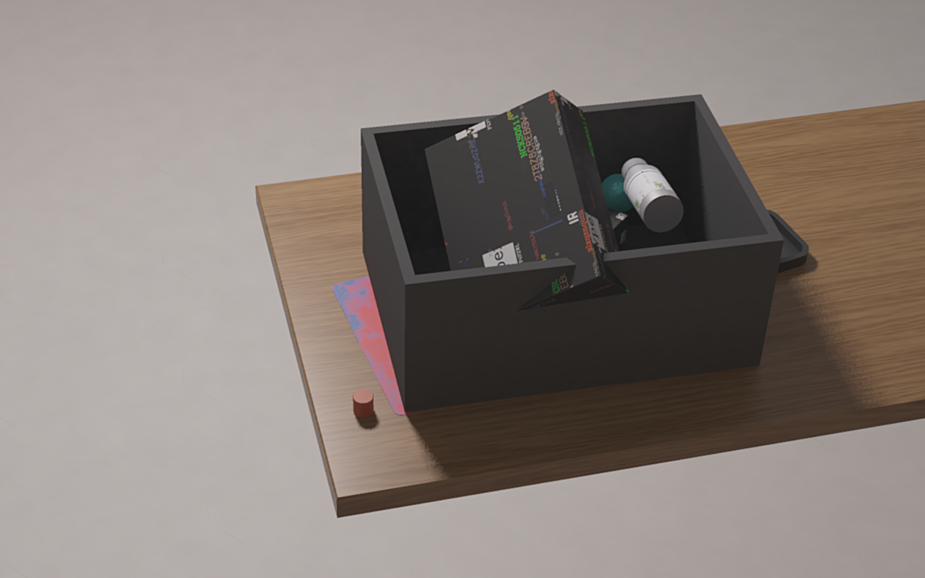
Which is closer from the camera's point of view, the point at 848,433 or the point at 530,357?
the point at 530,357

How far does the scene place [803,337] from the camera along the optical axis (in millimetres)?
1796

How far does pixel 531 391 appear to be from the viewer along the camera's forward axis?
1.713 meters

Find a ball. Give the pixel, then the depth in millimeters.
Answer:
(616, 193), 1823 millimeters

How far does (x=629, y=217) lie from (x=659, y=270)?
0.287 meters

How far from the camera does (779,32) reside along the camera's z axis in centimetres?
360.4

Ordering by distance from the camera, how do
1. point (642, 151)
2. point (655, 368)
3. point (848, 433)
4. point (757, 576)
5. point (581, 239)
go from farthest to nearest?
point (848, 433), point (757, 576), point (642, 151), point (655, 368), point (581, 239)

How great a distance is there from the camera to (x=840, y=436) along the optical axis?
268.0 centimetres

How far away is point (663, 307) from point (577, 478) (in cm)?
96.2

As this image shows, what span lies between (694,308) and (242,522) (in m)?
1.054

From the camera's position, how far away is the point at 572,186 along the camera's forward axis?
163.5 centimetres

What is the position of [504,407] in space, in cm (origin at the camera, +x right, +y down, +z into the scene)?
(4.2, 12.0, 170.4)

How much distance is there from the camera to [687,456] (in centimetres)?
169.0

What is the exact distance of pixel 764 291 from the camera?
1.690 meters

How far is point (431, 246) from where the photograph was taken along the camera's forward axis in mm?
1886

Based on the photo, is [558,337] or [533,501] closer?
[558,337]

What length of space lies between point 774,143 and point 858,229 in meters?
0.184

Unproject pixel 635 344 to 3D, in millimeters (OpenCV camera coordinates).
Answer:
(176, 56, 1700)

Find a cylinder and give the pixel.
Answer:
[363,403]
